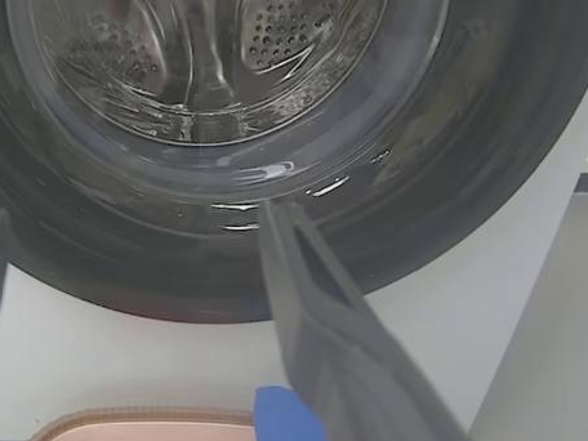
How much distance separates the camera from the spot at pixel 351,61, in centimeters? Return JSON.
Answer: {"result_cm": 52.1}
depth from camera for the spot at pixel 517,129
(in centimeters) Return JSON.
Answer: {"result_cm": 47.5}
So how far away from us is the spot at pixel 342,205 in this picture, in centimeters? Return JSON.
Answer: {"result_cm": 50.7}
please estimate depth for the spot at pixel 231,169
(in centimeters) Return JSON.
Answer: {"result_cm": 52.5}
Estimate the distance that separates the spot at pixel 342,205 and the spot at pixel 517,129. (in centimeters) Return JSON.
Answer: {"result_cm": 13.3}
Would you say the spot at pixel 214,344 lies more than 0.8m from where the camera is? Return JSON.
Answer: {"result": false}
